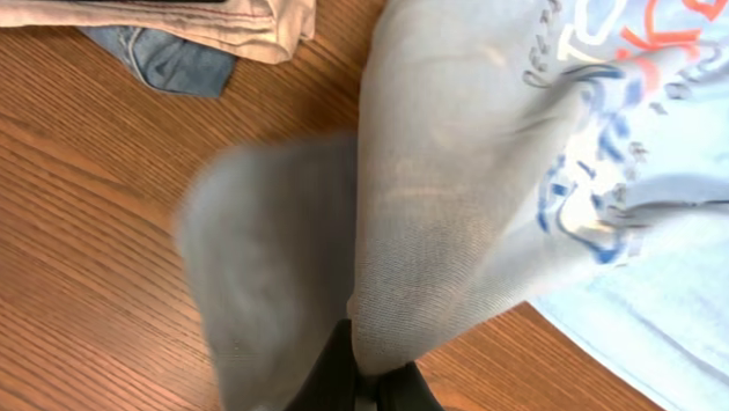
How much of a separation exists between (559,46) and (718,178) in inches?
5.96

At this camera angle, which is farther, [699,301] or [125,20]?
[699,301]

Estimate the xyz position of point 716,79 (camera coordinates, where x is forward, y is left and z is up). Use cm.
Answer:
(25.7, -24.5, 8.8)

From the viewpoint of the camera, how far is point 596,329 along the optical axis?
288 mm

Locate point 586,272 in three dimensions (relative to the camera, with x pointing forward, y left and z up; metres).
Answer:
(0.263, -0.157, -0.048)

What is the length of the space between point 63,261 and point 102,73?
0.14m

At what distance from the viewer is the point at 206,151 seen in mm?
263

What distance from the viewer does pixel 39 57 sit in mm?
248

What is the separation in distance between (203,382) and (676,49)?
1.373 feet

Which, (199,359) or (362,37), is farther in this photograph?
(199,359)

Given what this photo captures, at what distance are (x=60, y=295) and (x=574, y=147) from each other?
37.9 cm

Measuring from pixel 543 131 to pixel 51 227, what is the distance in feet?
1.13

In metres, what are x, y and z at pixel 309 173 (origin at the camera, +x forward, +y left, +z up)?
(0.267, 0.039, 0.023)

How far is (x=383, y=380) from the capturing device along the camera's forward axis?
0.07 metres

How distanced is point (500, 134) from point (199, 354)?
26.9 centimetres

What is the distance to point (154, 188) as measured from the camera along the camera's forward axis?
0.867ft

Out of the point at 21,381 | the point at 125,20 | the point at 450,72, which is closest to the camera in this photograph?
the point at 125,20

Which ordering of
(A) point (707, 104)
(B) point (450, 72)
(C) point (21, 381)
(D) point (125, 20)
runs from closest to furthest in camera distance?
1. (D) point (125, 20)
2. (B) point (450, 72)
3. (A) point (707, 104)
4. (C) point (21, 381)

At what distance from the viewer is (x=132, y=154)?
26.0cm

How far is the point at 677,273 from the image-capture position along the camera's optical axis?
276 mm

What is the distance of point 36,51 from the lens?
9.74 inches

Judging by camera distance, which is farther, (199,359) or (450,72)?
(199,359)

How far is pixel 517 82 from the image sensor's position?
24.9 centimetres
